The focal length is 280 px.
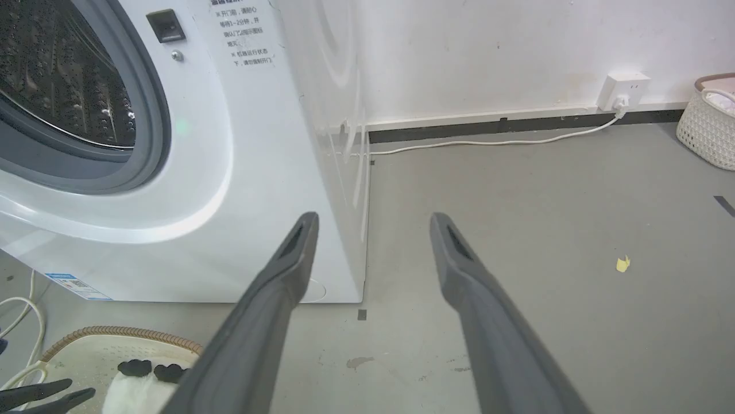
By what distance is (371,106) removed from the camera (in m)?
0.803

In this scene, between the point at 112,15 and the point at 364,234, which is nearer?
the point at 112,15

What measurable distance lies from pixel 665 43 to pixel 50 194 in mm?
1252

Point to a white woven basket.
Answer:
(709, 126)

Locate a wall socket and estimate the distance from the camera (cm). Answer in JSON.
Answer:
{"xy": [623, 88], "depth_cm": 69.4}

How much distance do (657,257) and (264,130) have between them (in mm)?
731

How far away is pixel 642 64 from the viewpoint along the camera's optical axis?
2.211ft

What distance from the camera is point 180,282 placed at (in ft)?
1.601

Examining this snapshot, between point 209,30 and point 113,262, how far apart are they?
45.3 cm

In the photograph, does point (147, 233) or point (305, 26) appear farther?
point (147, 233)

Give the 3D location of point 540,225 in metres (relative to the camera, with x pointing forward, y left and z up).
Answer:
(0.607, -0.381, -0.045)

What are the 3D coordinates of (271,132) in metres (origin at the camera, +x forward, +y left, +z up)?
(0.254, 0.084, 0.065)

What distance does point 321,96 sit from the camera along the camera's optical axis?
0.290 m

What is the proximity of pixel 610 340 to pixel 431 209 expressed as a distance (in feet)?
1.307

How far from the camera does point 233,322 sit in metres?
0.068

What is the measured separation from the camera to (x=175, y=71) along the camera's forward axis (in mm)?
237

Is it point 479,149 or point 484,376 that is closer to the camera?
point 484,376

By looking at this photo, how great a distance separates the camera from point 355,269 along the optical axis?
0.444m

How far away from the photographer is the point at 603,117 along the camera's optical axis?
0.759 metres
